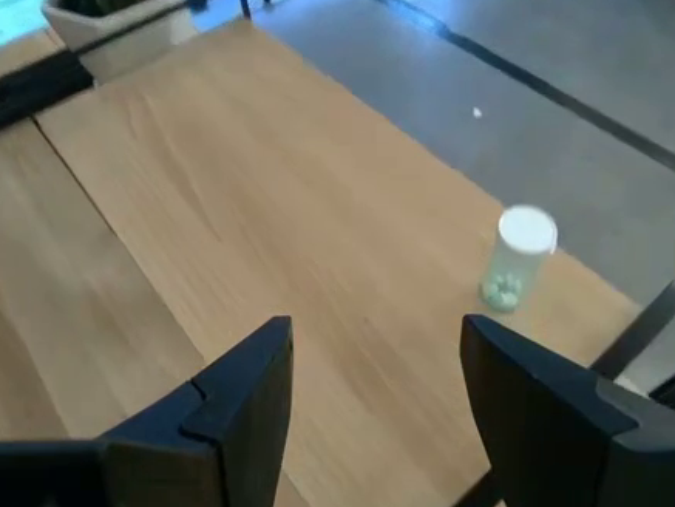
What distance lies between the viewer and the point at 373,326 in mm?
272

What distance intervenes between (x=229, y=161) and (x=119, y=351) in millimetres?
205

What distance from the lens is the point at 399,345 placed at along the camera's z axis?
26.5cm

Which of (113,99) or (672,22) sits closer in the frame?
(113,99)

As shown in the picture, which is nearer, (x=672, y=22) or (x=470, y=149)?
(x=470, y=149)

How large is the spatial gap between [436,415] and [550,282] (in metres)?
0.102

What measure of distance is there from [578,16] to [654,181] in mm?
963

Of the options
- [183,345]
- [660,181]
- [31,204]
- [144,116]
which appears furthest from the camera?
[660,181]

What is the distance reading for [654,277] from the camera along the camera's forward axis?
55.34 inches

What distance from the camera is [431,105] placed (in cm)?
187.0

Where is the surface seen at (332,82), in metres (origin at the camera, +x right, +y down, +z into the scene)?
(-0.004, -0.133, 0.390)

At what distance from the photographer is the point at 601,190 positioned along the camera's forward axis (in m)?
1.592

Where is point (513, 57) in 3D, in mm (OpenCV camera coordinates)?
(710, -788, 2006)

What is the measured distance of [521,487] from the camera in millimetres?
80

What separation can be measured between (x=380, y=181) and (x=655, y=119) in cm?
185.9

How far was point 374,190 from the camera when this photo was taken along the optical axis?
1.067ft

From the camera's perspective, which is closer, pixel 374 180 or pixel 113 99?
pixel 374 180

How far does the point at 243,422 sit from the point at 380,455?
0.606 feet

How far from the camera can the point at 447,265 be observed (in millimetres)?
291

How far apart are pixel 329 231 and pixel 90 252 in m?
0.302

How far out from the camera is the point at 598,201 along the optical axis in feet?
5.144

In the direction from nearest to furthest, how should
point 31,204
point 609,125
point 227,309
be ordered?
point 227,309 → point 31,204 → point 609,125

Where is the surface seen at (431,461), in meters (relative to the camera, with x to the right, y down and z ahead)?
(0.044, 0.096, 0.232)
